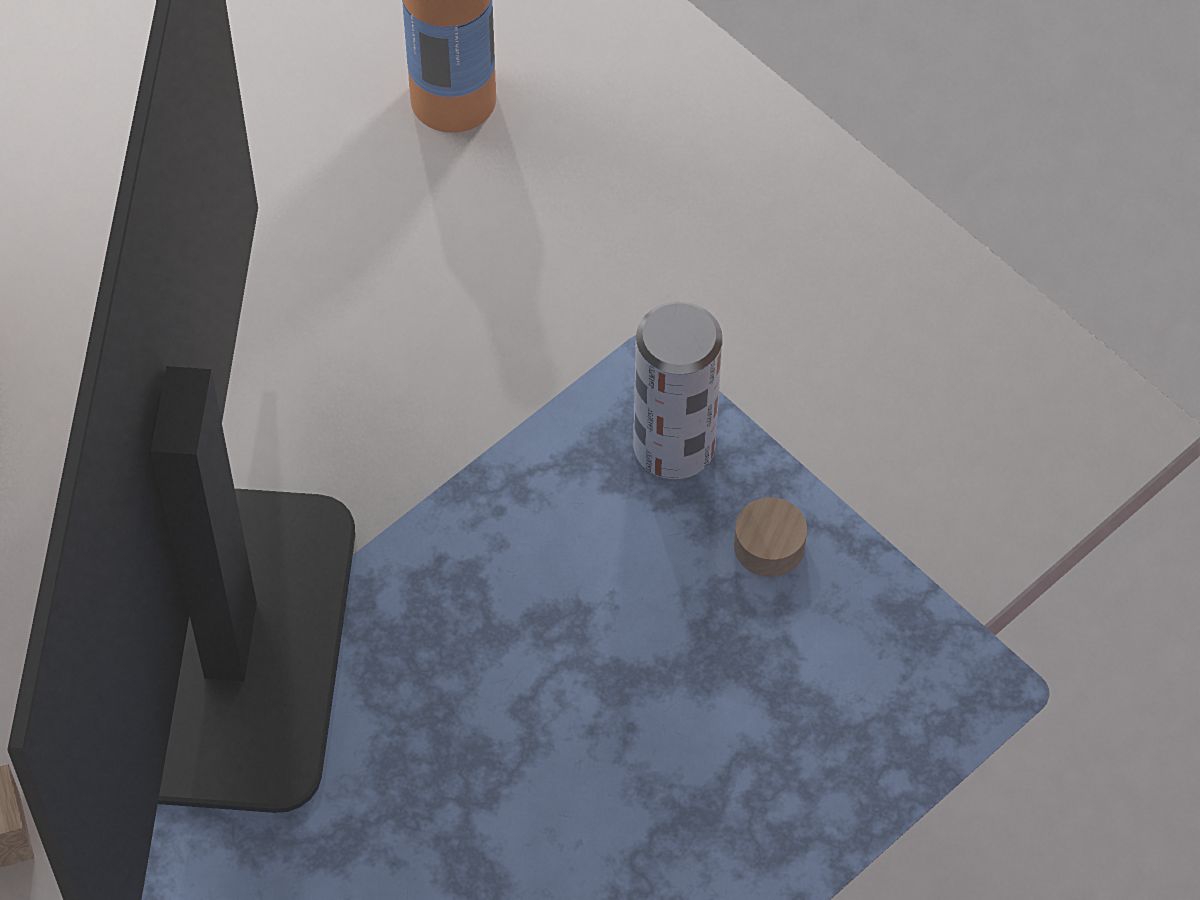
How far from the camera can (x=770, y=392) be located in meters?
2.005

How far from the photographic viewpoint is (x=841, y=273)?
6.740 feet

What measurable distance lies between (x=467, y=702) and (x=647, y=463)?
0.654ft

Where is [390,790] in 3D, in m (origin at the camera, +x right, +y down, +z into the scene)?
(-0.127, 0.207, 1.855)

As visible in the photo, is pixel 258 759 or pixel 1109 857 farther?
pixel 1109 857

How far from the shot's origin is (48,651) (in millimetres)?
1436

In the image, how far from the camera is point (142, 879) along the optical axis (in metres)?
1.726

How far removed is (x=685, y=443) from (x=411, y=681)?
0.228m

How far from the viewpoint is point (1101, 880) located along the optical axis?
266.0 centimetres

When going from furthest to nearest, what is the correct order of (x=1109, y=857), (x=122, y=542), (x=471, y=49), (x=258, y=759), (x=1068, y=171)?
(x=1068, y=171) > (x=1109, y=857) > (x=471, y=49) > (x=258, y=759) > (x=122, y=542)

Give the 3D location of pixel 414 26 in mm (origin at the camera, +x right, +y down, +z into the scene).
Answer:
(-123, -281, 2030)

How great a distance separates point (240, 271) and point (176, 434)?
28.4cm

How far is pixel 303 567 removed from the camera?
192.3 centimetres

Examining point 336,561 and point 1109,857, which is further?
point 1109,857

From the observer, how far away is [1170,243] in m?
3.011

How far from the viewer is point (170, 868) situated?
1.828 m

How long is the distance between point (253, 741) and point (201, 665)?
57 mm
